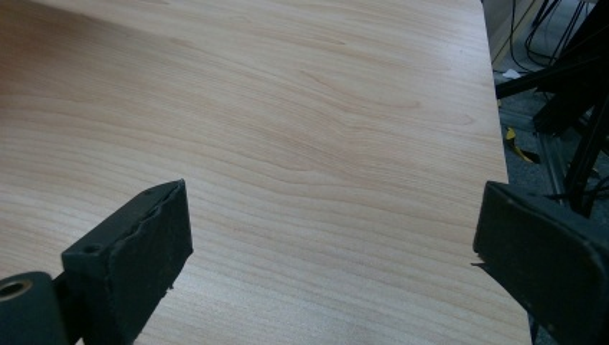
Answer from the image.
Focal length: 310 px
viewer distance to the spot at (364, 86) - 250 mm
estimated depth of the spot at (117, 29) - 267 mm
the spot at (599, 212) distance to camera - 986 mm
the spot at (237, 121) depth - 215 mm
